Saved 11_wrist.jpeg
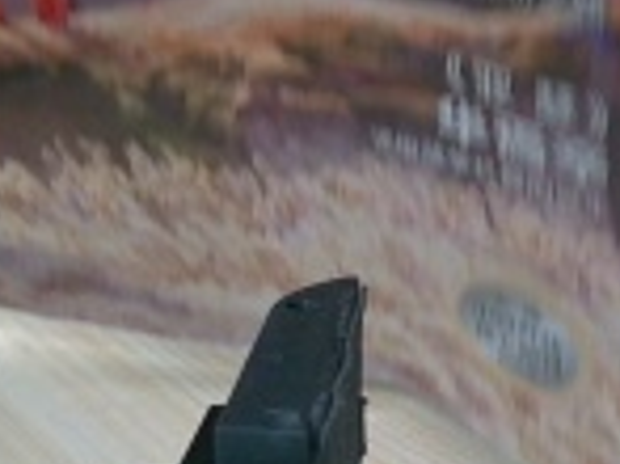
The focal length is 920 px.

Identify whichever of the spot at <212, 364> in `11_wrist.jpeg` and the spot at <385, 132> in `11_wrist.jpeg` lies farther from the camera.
The spot at <212, 364> in `11_wrist.jpeg`
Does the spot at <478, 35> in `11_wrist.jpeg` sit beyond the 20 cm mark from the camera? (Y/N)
N
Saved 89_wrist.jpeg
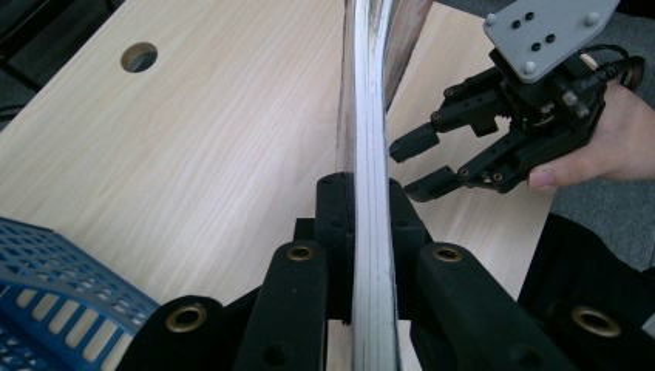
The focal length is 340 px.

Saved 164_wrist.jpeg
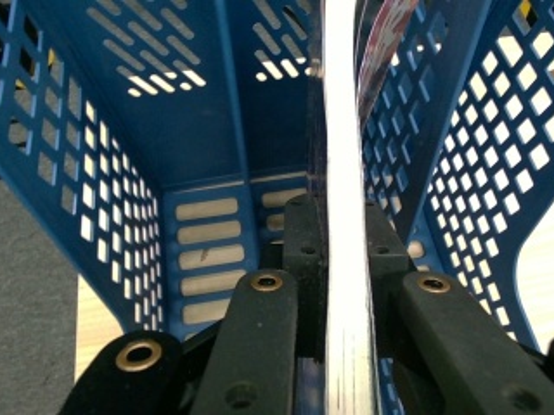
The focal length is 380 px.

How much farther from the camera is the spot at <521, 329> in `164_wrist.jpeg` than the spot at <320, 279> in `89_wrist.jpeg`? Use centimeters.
17.1 cm
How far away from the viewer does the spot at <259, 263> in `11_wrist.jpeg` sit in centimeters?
About 18.3 cm
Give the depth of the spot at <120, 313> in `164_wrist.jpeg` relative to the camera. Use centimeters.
About 21.9 cm
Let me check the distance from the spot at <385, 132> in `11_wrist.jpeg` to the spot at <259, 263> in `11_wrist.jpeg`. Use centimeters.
About 5.1 cm
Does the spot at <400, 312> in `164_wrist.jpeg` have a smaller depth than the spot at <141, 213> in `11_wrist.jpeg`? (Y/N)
Y
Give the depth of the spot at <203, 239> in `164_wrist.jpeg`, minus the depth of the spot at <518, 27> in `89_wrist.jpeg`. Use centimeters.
15.8 cm
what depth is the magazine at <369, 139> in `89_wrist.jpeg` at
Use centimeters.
About 8.4 cm
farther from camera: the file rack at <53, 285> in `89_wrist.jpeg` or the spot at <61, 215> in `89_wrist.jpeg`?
The spot at <61, 215> in `89_wrist.jpeg`
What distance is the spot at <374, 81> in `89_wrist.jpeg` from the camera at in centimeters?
About 8.9 cm
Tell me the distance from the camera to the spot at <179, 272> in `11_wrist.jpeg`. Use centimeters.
About 20.0 cm
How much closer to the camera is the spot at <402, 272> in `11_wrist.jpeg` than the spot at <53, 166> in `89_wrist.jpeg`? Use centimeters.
22.8 cm
